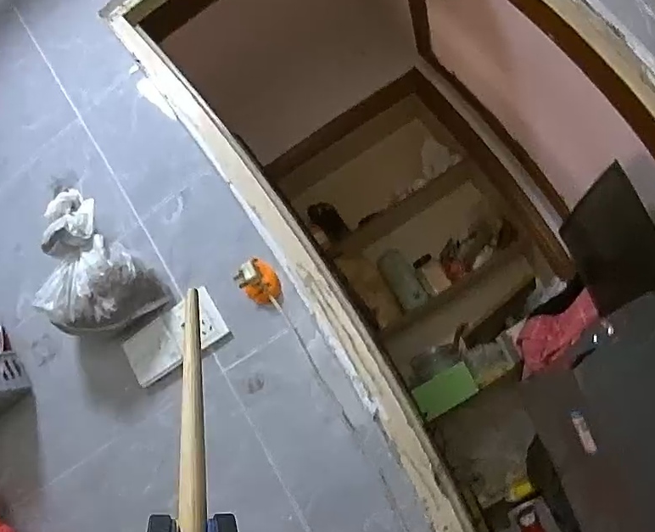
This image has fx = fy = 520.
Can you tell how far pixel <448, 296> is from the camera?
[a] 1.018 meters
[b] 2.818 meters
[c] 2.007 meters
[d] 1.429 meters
[c]
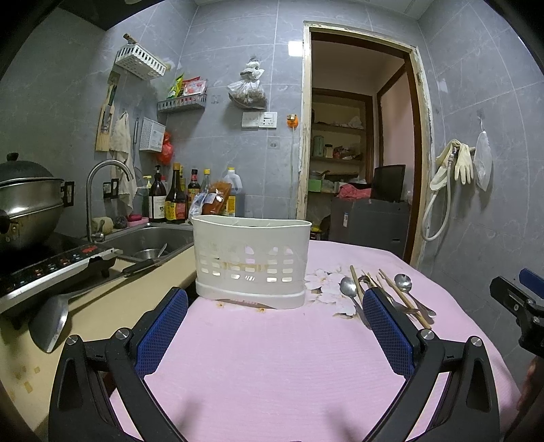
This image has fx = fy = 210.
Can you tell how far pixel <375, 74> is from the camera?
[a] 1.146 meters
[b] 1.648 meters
[b]
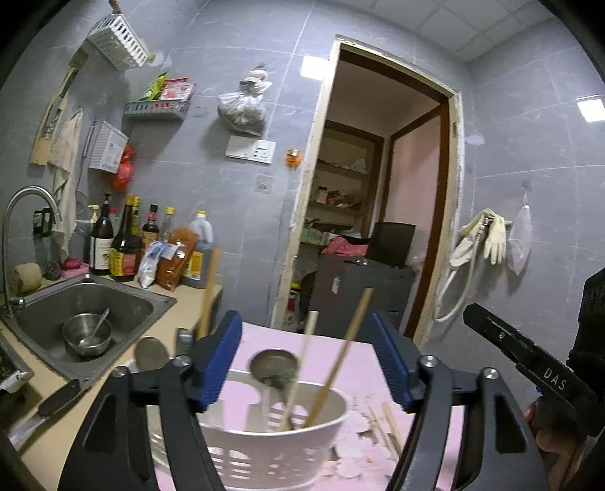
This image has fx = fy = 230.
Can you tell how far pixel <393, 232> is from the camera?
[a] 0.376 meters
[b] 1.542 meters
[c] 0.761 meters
[b]
